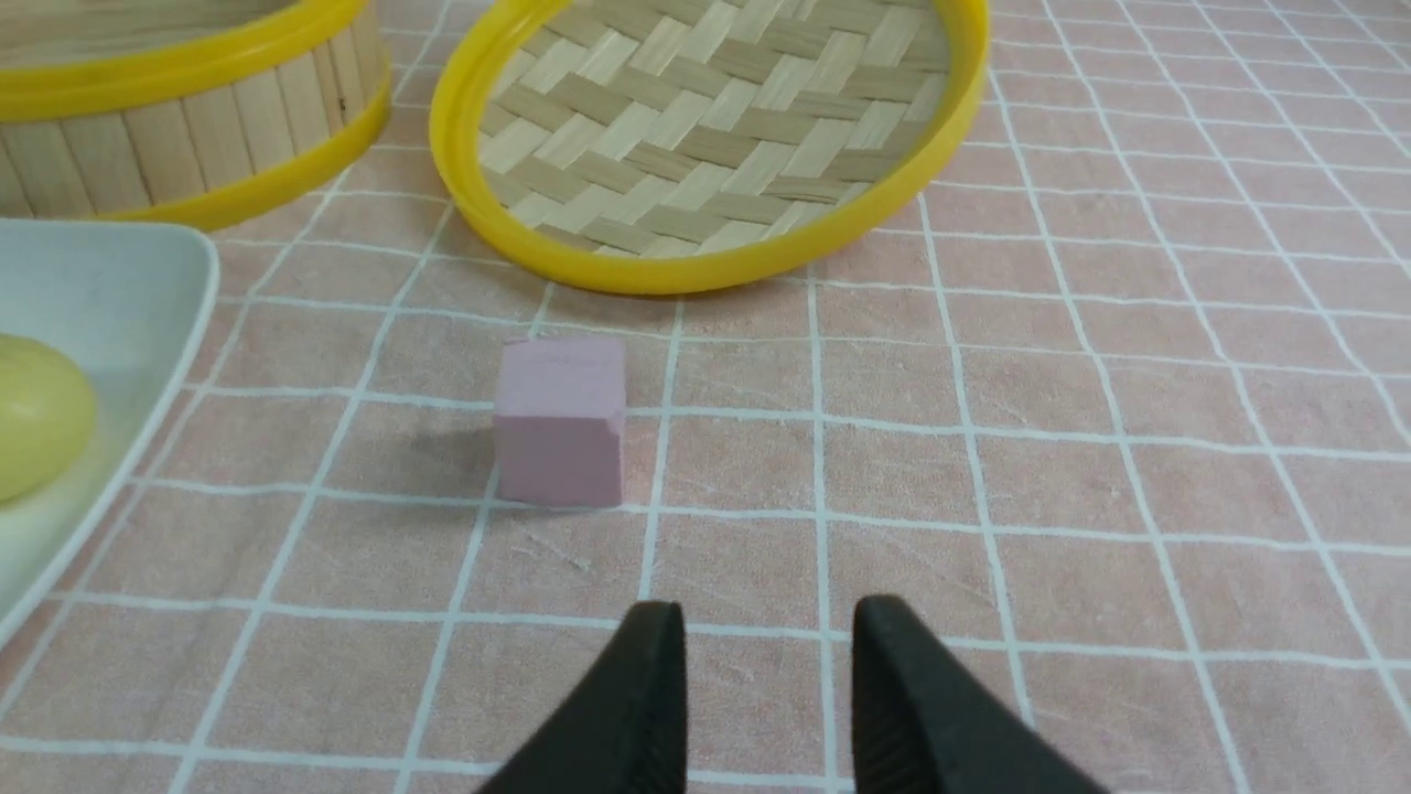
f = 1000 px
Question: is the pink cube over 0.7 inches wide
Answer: Yes

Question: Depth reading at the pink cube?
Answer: About 10.7 inches

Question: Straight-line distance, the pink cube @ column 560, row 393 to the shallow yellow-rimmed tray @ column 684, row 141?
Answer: About 7.3 inches

